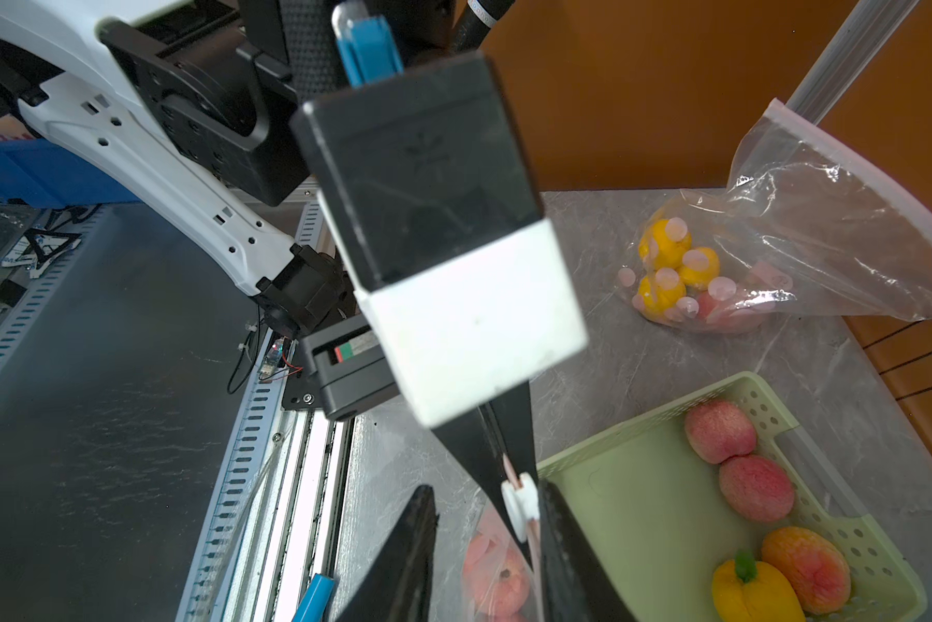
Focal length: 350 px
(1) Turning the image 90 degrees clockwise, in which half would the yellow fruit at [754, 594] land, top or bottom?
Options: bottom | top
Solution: bottom
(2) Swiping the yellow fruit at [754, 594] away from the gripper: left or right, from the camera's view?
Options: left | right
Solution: right
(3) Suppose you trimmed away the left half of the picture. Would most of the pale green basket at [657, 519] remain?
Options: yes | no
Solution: yes
